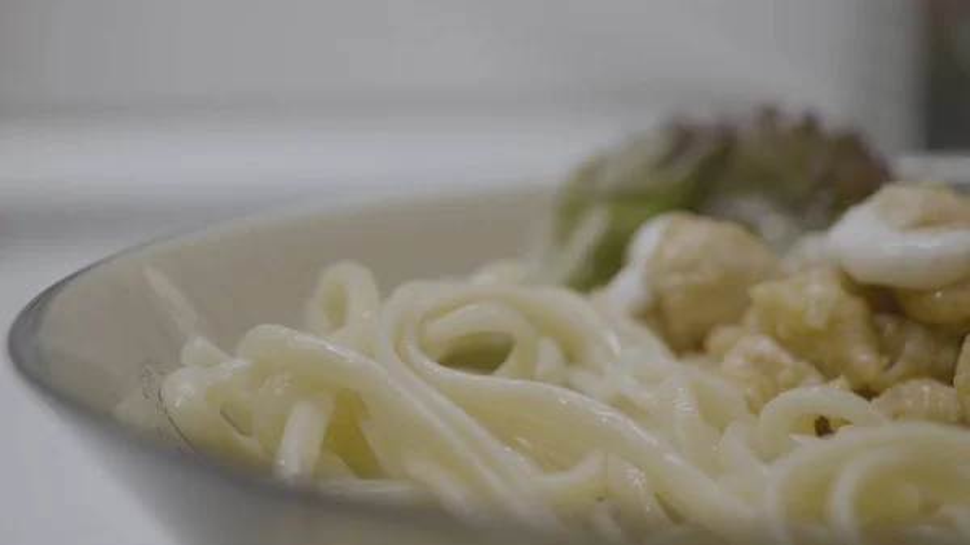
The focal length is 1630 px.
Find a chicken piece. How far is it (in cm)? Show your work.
Position in the image: (704, 277)
Edges: (663, 335), (739, 225)
Size in the image = √((739 - 663)² + (335 - 225)²) = 134 px
True size ≈ 2.6 cm
Depth = focal length · true size / size in the image = 1630 · 2.6 / 134 = 31.6 cm
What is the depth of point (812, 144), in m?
0.396
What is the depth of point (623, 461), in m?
0.259
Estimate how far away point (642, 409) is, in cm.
28.1
